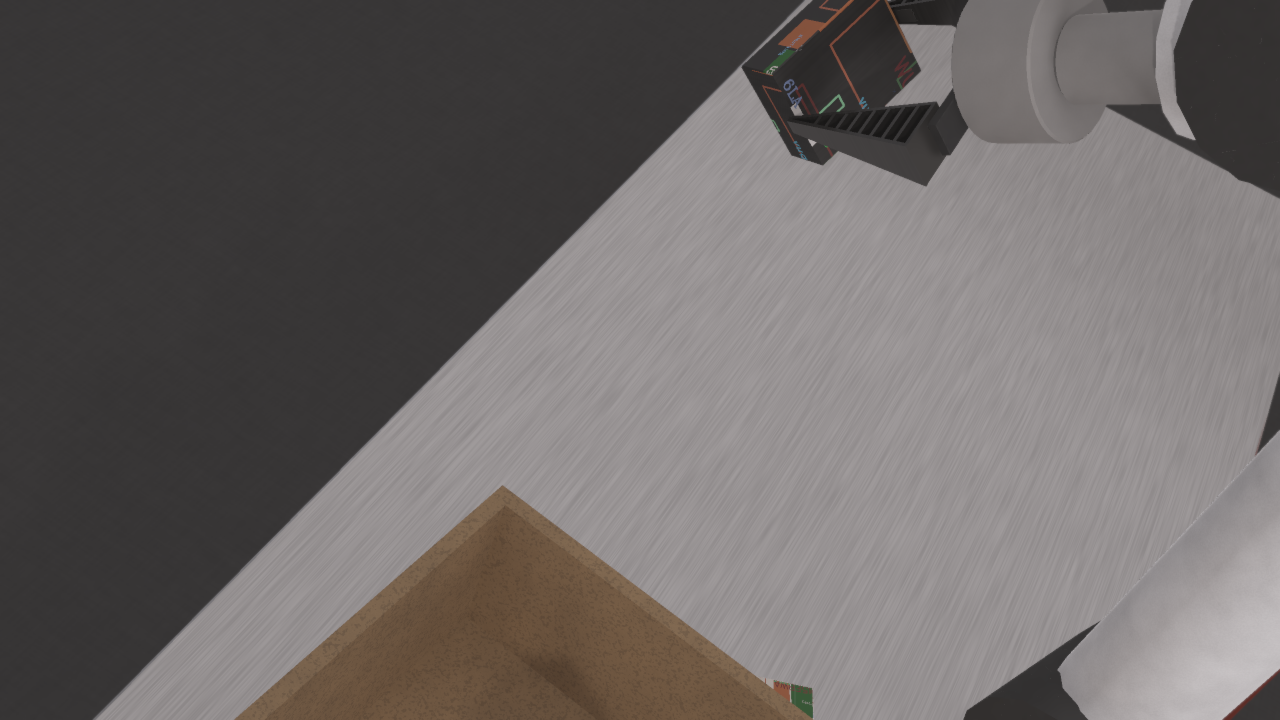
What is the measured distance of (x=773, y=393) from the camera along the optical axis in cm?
123.3

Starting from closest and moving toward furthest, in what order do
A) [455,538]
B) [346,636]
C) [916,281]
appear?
[346,636], [455,538], [916,281]

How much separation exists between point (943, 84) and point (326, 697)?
103.8 centimetres

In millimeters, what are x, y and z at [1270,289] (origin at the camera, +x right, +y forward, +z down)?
(623, 1537, -70)

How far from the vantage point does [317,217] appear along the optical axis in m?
2.424

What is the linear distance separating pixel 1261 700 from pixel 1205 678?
5.429 feet

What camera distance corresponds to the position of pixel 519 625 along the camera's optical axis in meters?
0.972

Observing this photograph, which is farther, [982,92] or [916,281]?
[916,281]

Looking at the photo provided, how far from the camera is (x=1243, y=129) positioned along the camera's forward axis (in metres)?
0.676

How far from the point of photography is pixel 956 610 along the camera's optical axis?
1128mm

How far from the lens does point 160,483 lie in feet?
6.559

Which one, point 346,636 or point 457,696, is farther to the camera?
point 457,696

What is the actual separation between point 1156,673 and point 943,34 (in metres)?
1.048

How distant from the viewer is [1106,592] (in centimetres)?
118.4

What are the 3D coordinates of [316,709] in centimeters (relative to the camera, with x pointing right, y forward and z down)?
(-17.6, 84.6, 19.0)

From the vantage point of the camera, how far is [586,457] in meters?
1.130

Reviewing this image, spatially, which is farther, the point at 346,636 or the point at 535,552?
the point at 535,552

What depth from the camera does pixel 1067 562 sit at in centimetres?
119.4

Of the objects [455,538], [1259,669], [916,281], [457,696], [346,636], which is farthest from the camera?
[916,281]

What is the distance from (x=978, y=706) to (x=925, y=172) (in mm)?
307

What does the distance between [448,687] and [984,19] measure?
1.664ft

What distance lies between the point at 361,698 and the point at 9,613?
1078mm

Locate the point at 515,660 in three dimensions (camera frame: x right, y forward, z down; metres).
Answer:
(-0.079, 0.988, 0.191)
